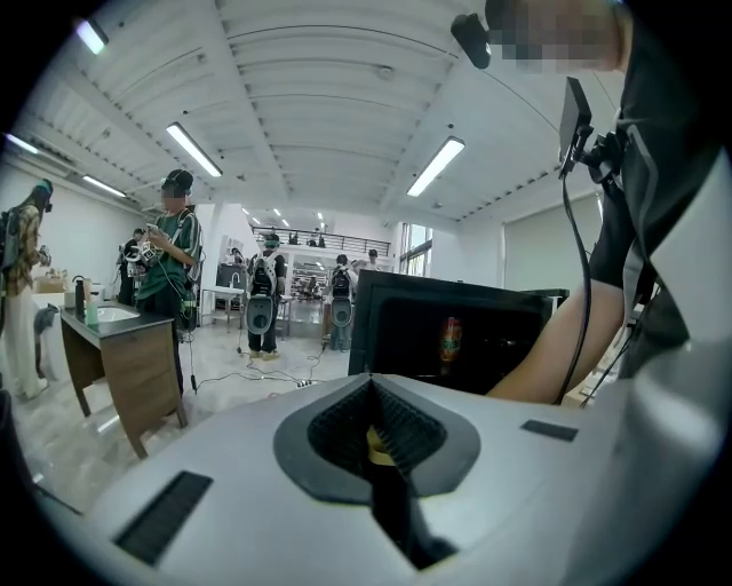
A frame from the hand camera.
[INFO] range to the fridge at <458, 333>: 0.39 m.
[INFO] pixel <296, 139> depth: 1.65 m.
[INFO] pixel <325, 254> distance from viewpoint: 4.24 m.
